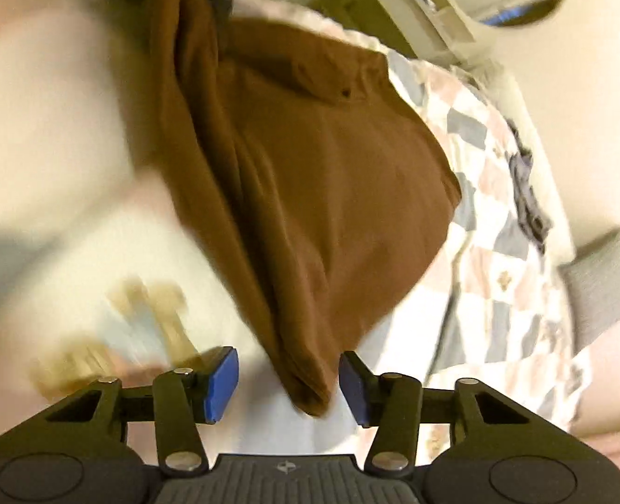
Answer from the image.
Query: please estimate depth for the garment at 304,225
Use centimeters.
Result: 22.6
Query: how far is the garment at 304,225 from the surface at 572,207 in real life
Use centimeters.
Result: 146.3
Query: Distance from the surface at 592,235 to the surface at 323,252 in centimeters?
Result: 150.9
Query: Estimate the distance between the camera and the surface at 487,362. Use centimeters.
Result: 57.7
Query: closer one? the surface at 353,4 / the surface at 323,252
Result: surface at 323,252
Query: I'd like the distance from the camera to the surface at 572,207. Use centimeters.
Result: 116.2
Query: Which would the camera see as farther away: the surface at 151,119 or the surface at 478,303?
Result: surface at 478,303
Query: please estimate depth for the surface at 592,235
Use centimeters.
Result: 114.1
